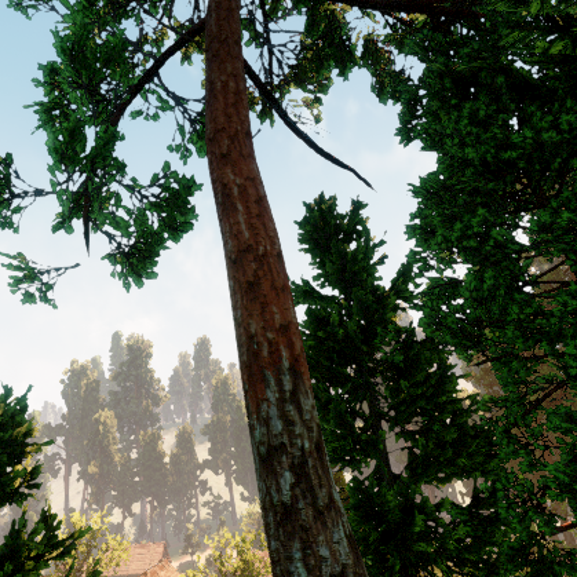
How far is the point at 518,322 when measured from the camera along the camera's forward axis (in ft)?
41.3

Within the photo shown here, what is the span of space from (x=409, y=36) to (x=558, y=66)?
9.24m

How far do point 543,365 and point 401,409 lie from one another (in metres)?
63.6

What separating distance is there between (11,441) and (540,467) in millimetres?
14062

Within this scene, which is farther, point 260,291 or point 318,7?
point 318,7

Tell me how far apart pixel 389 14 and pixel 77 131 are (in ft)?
54.2

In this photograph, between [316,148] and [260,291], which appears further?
[316,148]

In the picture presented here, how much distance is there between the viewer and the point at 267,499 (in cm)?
608

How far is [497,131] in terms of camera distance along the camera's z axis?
13025mm

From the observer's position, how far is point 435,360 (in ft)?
40.5

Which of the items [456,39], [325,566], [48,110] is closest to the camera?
[325,566]

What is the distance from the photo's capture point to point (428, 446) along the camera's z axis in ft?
41.5

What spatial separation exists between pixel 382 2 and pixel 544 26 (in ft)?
16.2

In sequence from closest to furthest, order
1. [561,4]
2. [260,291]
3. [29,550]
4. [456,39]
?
[260,291] < [29,550] < [456,39] < [561,4]

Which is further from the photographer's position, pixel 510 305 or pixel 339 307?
pixel 339 307

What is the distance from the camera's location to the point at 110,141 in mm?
11849

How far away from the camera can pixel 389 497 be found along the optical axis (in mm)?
10111

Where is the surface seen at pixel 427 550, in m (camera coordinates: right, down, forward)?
(2.83, 5.48, 9.51)

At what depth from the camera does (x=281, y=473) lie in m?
6.13

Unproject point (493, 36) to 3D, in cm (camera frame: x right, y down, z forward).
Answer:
(609, -764, 1463)

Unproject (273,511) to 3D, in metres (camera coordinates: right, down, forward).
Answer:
(-0.24, 3.05, 5.94)

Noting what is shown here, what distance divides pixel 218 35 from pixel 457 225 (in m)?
8.36

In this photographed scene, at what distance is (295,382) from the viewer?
23.0ft
